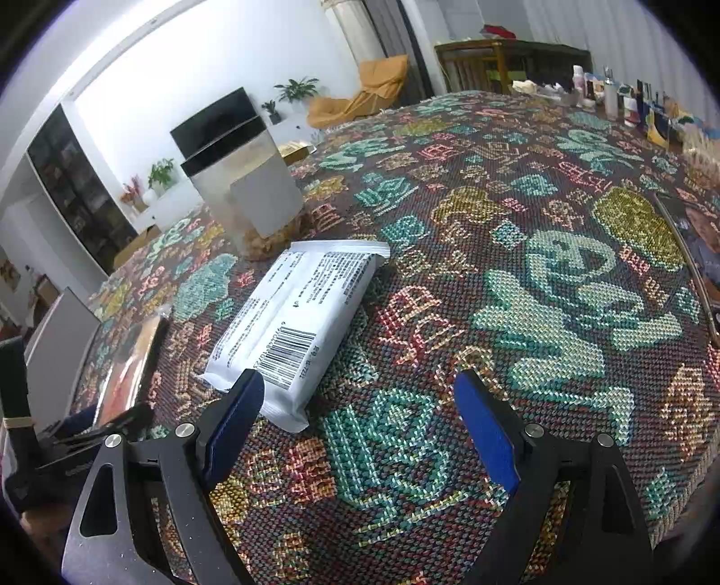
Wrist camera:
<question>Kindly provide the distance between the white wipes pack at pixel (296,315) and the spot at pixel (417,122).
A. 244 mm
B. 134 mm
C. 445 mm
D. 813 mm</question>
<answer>C.</answer>
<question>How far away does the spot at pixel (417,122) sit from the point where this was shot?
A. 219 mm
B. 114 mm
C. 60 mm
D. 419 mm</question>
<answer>D.</answer>
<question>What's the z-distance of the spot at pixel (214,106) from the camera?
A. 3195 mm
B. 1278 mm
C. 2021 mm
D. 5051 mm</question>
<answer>C.</answer>
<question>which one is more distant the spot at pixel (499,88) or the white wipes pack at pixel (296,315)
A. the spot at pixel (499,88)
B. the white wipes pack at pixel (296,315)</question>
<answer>A.</answer>
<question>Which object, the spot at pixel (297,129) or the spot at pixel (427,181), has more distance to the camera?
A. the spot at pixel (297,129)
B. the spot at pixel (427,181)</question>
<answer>A.</answer>
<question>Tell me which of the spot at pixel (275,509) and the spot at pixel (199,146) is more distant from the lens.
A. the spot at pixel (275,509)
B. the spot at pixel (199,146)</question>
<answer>B.</answer>
